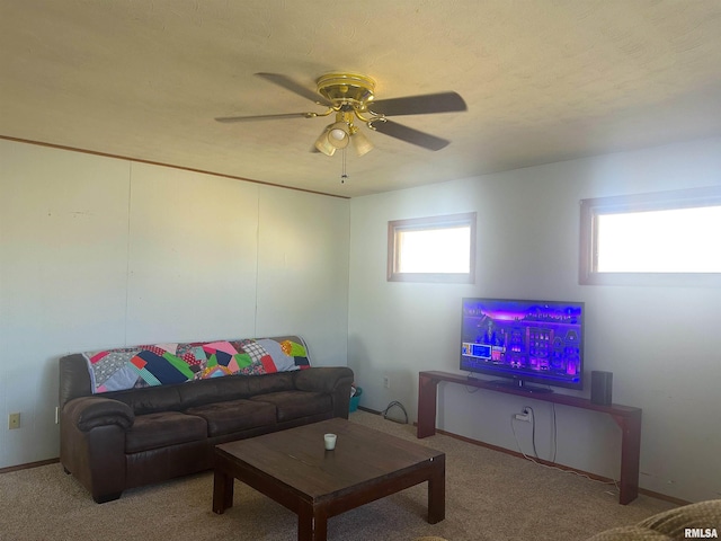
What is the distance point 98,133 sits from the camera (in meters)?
3.52

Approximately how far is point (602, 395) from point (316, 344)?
310cm

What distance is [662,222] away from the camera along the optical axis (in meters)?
3.56

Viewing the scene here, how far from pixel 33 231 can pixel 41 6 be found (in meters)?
2.46

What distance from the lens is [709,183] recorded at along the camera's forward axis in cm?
331

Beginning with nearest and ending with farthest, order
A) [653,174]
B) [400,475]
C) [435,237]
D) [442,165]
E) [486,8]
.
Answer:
1. [486,8]
2. [400,475]
3. [653,174]
4. [442,165]
5. [435,237]

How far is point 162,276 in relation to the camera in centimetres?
445

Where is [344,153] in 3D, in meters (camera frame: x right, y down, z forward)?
(-0.13, -0.93, 3.97)

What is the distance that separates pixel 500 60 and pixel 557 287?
2.35 m

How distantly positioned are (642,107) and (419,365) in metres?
3.16

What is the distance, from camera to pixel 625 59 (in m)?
2.18

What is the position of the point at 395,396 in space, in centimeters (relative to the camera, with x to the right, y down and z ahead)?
(38, 136, 536)

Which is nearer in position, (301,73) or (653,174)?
(301,73)

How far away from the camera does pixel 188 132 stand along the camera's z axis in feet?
11.3

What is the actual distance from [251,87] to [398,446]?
2.32 m

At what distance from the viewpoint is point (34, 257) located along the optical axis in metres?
3.80

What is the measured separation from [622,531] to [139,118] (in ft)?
10.8

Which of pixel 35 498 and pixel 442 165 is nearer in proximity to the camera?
pixel 35 498

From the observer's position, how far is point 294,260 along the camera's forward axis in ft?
18.0

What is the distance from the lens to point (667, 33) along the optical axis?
195 cm

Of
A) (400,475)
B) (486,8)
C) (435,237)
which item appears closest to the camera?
(486,8)

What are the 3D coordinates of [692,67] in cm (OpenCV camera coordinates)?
(150, -92, 224)

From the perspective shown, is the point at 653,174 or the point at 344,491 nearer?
the point at 344,491
